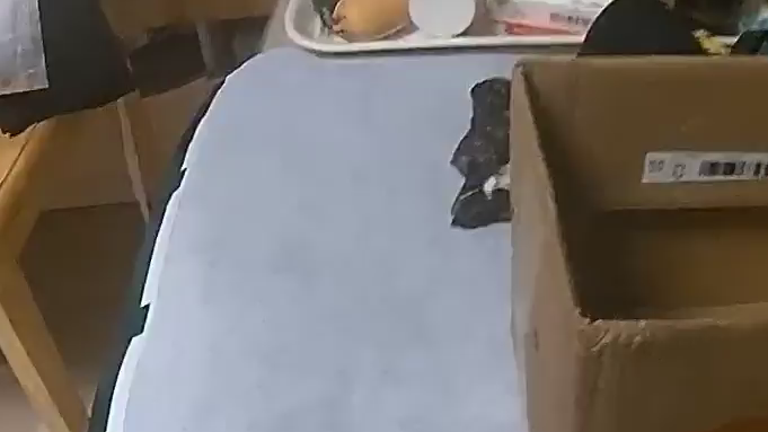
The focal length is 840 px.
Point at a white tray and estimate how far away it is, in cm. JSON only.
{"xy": [335, 43], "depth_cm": 66.9}
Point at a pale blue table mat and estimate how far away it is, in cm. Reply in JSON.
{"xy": [335, 342], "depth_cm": 46.1}
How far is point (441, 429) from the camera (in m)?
0.423
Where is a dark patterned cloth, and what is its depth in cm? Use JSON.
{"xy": [484, 156], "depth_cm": 49.5}
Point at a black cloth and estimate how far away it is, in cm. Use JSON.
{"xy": [634, 26], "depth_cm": 44.8}
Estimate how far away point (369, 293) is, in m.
0.486
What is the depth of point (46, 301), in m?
1.108
